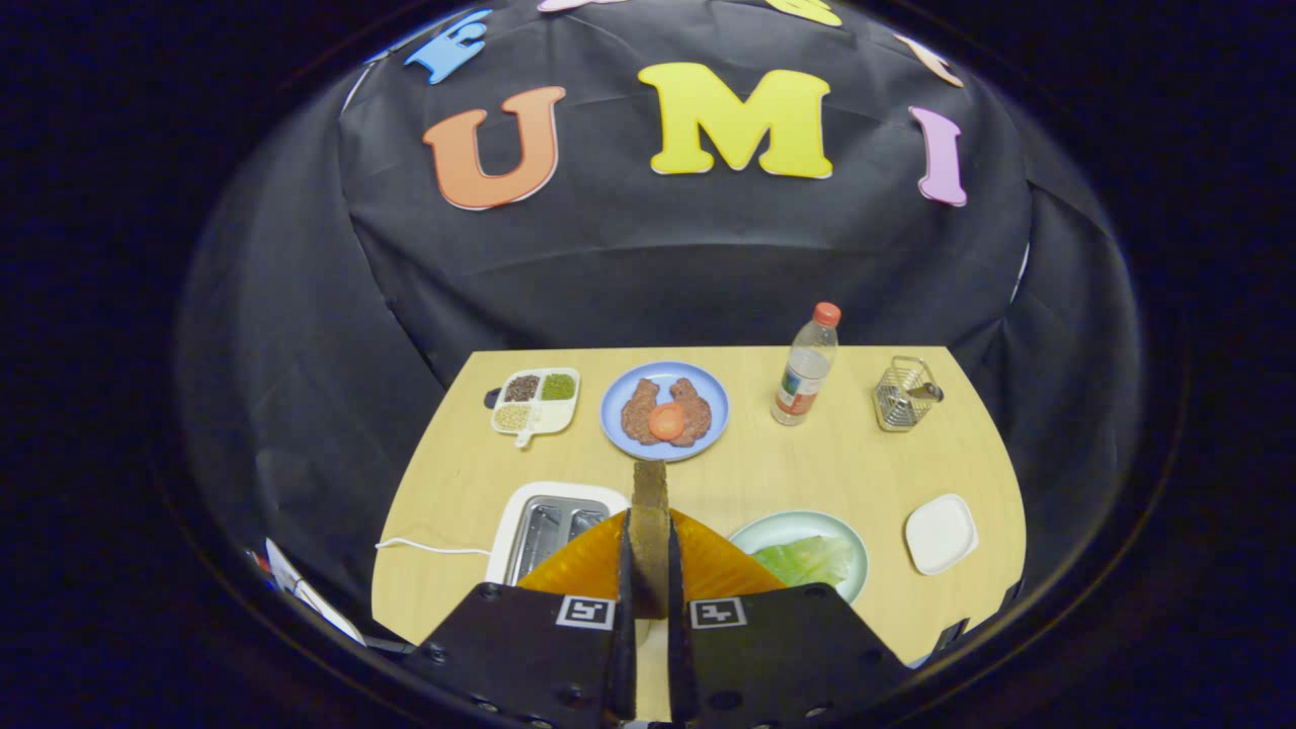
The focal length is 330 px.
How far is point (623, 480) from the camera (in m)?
0.44
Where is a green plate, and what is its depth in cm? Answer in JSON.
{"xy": [781, 528], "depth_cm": 34.9}
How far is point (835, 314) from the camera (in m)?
0.34
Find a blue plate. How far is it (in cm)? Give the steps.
Location: (663, 373)
Endpoints: (600, 411), (728, 411)
Apparent size = 728 - 600 = 128 px
Actual size ≈ 20.5 cm
Distance from the camera = focal length * actual size / apparent size = 330 * 20.5 / 128 = 52.9 cm
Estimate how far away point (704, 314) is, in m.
0.73
